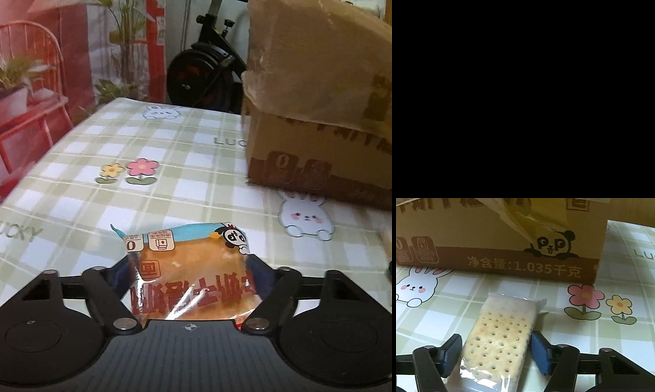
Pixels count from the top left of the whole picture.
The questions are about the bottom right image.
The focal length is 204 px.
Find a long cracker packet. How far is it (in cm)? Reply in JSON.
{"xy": [500, 339], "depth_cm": 13.2}
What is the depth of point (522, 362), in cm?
12.3
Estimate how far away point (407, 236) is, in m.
0.24
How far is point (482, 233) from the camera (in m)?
0.21
